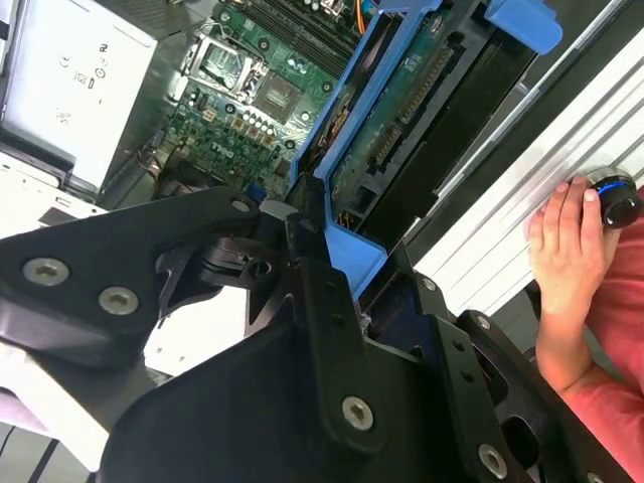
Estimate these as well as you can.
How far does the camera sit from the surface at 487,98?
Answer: 4.3 in.
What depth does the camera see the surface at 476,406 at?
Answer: 3.0 in.
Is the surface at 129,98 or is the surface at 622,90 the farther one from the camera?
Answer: The surface at 622,90.
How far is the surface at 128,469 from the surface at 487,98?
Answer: 4.5 in.
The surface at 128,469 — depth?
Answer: 2.0 in.
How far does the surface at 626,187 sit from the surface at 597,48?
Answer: 11.3 in.
